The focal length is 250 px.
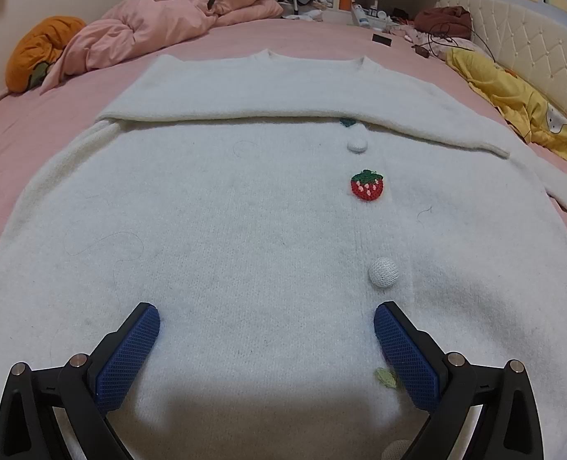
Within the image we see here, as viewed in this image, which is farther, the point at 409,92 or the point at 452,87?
the point at 452,87

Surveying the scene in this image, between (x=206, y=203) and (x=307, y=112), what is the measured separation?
117 millimetres

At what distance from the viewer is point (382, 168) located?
15.4cm

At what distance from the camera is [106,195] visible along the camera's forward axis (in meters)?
0.128

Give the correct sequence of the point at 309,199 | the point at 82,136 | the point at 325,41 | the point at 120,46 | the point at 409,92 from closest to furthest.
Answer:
the point at 309,199, the point at 82,136, the point at 409,92, the point at 120,46, the point at 325,41

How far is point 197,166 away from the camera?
0.483 ft

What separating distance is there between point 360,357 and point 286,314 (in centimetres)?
3.4

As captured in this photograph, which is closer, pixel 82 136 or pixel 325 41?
pixel 82 136

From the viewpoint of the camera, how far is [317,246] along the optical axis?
0.114 meters

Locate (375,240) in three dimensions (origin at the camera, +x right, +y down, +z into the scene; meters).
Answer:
(0.044, 0.005, 0.115)

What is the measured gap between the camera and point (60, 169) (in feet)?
0.434

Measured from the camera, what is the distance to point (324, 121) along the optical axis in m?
0.189

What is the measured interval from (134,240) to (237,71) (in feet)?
0.843

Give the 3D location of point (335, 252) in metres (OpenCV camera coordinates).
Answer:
(0.023, 0.010, 0.112)

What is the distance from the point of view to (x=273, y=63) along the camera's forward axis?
30.3 centimetres

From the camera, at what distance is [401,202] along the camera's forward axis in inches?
5.35

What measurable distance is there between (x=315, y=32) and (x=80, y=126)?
765 millimetres

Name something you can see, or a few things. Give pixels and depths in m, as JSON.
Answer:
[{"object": "pink bed", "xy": [308, 38], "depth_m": 0.531}, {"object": "white cardigan", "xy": [225, 220], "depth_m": 0.122}]
